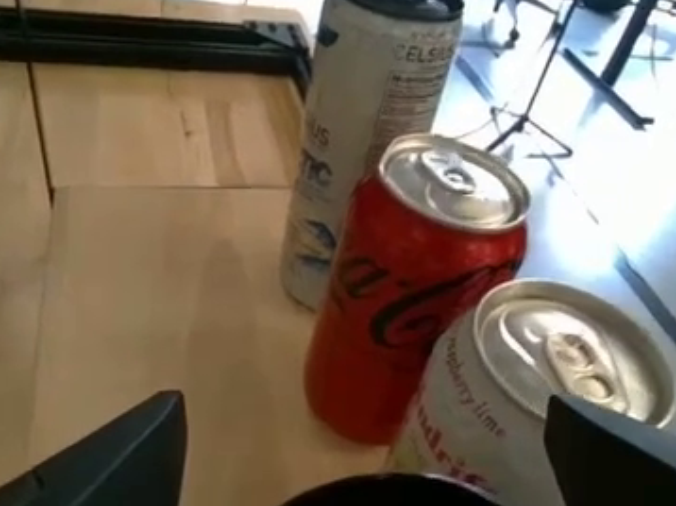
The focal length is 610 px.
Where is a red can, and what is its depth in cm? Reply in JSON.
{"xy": [431, 252], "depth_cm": 19.7}
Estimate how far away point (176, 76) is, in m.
0.58
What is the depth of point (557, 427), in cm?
10.1
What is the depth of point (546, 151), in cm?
248.3
